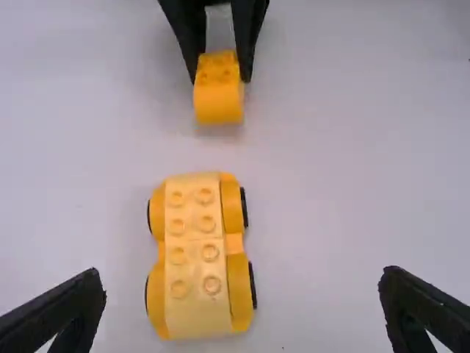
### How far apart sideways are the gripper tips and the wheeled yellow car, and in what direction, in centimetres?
Left 2.4cm.

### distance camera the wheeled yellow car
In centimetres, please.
15.0cm.

